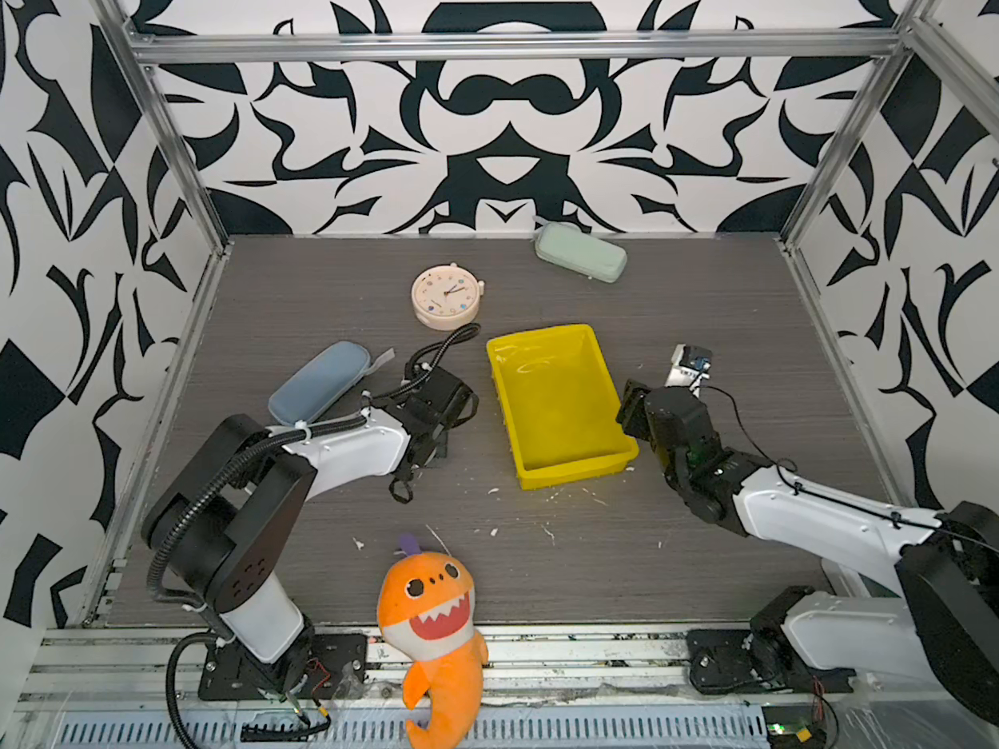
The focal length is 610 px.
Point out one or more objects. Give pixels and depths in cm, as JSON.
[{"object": "green glasses case", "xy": [601, 260], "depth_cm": 116.8}, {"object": "orange shark plush toy", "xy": [425, 602], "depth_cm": 71.9}, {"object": "pink round alarm clock", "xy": [446, 297], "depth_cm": 110.7}]
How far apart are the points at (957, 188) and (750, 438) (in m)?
0.472
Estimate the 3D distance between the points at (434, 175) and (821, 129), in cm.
71.1
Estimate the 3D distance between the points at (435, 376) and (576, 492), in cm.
30.7
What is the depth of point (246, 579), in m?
0.483
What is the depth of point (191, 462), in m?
0.489
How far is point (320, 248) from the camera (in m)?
1.269
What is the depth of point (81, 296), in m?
0.870
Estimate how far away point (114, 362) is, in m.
0.941
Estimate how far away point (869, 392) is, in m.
1.052
